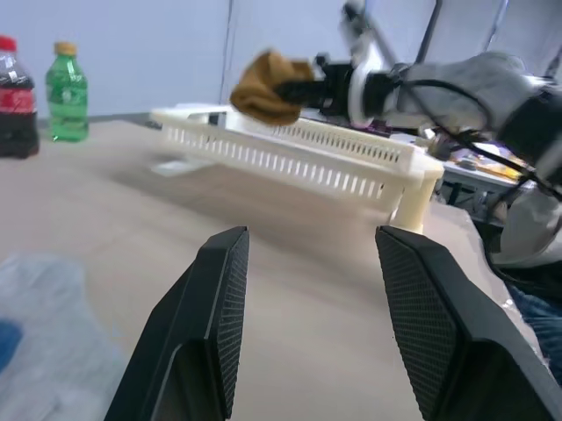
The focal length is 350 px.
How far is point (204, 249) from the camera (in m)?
0.079
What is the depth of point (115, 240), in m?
0.328
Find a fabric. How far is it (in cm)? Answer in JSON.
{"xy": [255, 98], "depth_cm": 40.4}
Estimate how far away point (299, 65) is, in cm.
40.2
